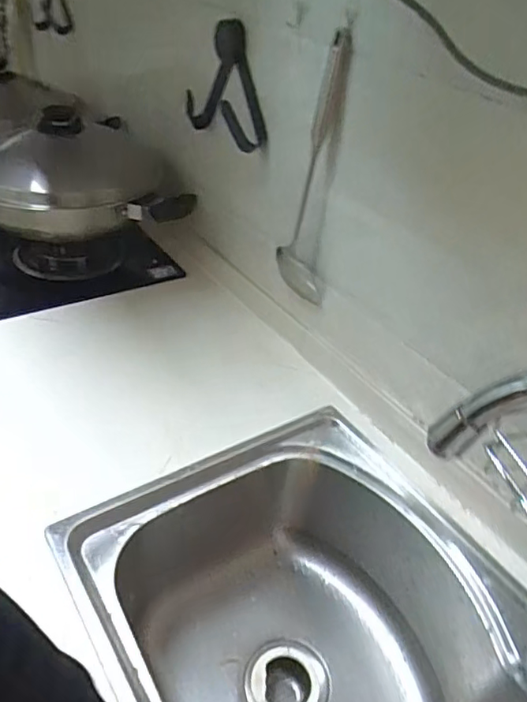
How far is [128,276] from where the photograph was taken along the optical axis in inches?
43.62

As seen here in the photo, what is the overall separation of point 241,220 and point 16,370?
18.89 inches

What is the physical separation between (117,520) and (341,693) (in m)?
0.361

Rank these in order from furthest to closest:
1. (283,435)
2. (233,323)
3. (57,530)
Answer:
(233,323) → (283,435) → (57,530)

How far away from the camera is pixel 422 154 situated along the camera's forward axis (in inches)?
25.53

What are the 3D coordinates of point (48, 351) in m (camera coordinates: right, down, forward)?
(-0.380, 0.001, 0.990)

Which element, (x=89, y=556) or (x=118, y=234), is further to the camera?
(x=118, y=234)

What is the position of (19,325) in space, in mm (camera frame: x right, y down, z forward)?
(-417, -44, 957)

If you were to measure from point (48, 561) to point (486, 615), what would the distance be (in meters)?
0.783

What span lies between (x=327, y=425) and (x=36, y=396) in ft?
1.824

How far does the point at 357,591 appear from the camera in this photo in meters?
0.800

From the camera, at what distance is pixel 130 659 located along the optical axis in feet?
1.783

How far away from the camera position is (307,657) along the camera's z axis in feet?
2.391

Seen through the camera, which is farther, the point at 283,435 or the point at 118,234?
the point at 118,234

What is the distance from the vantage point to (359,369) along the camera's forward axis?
816mm

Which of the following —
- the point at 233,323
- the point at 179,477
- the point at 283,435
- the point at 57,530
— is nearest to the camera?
the point at 57,530

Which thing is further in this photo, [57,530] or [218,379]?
[218,379]

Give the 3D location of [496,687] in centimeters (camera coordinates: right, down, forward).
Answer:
(26.1, 37.6, 62.0)

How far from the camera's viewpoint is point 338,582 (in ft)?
2.653

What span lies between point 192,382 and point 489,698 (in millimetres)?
656

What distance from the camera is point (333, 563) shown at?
2.659ft

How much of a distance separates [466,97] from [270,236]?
1.332 feet

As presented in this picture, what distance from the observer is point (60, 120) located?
961 mm
